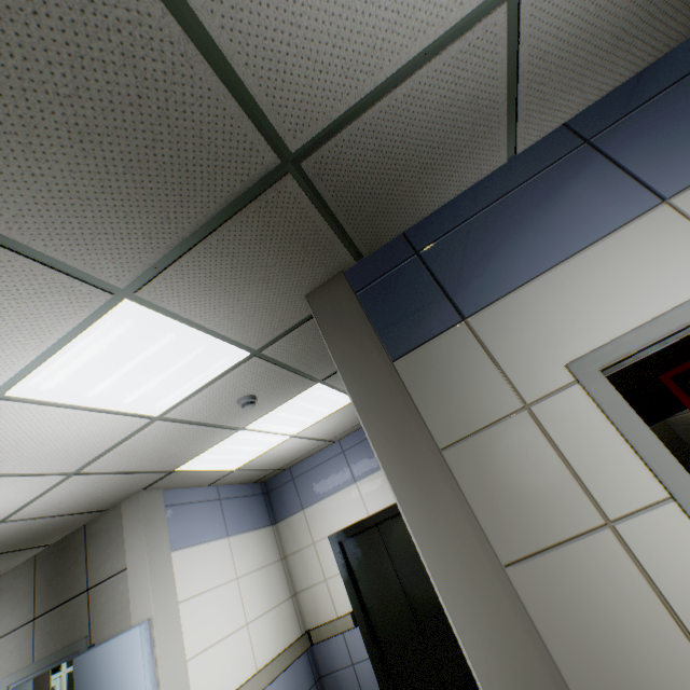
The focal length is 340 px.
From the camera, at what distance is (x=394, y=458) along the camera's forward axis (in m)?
1.67

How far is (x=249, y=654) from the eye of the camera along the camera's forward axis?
398 cm

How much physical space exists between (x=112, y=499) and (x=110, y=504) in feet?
0.47

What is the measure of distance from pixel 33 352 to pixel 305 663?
17.1 feet

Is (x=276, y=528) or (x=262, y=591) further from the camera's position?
(x=276, y=528)

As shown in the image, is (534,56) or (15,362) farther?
(15,362)

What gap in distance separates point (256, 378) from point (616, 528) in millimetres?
2363

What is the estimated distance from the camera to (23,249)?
132 centimetres

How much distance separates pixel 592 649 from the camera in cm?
122

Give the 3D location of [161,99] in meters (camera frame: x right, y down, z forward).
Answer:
(-0.59, -0.78, 1.10)

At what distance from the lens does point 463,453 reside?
1.58 m

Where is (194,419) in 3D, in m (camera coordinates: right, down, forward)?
(-1.31, 0.65, 3.00)

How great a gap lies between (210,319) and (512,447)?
1.72 metres

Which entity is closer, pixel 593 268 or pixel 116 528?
pixel 593 268

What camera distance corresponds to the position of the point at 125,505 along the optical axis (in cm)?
389

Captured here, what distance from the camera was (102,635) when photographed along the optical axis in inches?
139

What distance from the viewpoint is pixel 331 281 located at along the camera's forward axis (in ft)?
7.03

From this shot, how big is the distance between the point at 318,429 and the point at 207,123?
3.94 m

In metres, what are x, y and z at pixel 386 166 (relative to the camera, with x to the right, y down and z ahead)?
(0.20, -0.85, 1.64)

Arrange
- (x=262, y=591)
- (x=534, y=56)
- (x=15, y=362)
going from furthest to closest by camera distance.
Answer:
(x=262, y=591) → (x=15, y=362) → (x=534, y=56)

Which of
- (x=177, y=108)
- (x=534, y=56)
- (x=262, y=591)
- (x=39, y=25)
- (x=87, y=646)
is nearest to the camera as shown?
(x=39, y=25)

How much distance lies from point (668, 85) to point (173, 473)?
194 inches

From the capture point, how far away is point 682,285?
1429 mm
